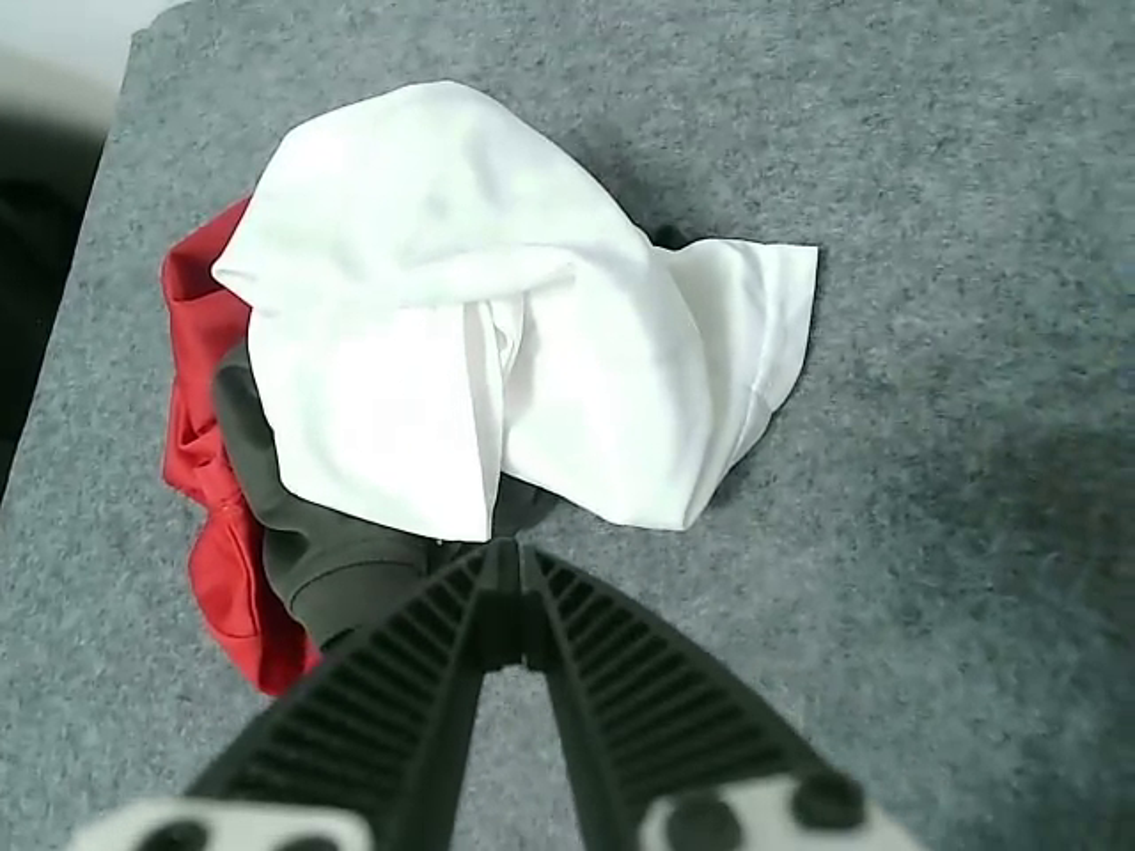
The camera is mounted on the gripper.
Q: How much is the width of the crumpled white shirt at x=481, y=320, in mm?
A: 180 millimetres
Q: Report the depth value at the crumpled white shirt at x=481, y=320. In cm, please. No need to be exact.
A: 25 centimetres
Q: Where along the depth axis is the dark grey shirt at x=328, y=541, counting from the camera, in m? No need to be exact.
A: 0.26 metres
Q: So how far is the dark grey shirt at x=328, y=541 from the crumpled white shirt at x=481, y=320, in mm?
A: 88 millimetres
